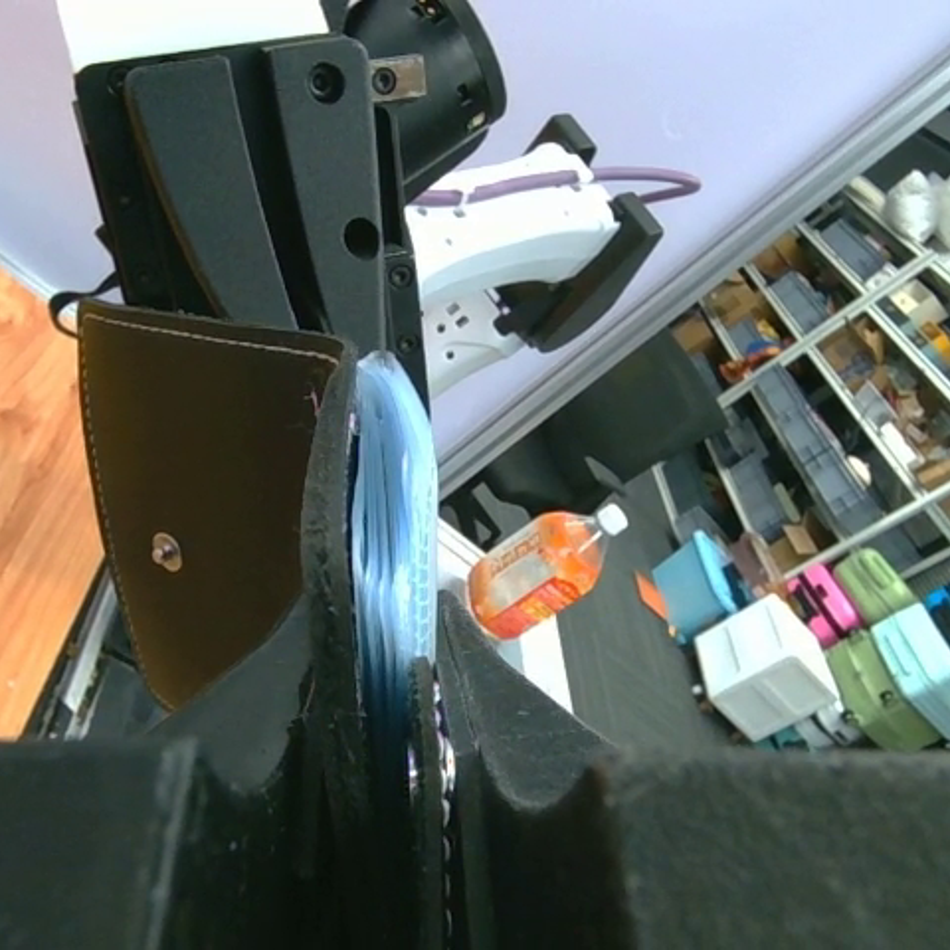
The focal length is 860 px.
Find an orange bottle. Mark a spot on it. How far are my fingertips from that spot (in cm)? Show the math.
Where the fingertips would meet: at (394, 590), depth ≈ 14.9 cm
Orange bottle: at (533, 578), depth ≈ 94.8 cm
Ahead = object depth − fingertip depth = 94.8 − 14.9 = 79.9 cm
Right of the fingertips ≈ 14.9 cm
Down from the fingertips ≈ 8.7 cm
Straight-line distance = √(ahead² + right² + down²) = √(79.9² + 14.9² + 8.7²) = 81.7 cm
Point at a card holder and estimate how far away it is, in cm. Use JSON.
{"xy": [200, 386], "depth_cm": 15.0}
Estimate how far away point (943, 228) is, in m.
5.000
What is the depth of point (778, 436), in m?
4.904
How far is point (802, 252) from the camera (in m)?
5.804
